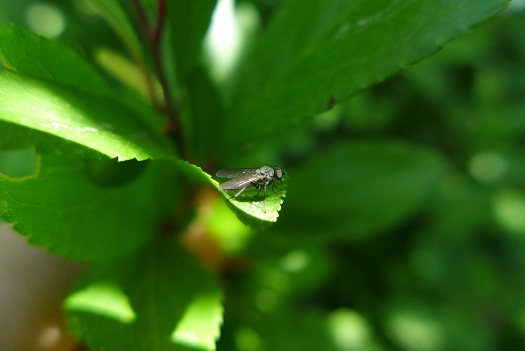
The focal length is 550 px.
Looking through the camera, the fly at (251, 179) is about 2.0 in away.
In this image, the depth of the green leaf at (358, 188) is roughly 2.6 in.
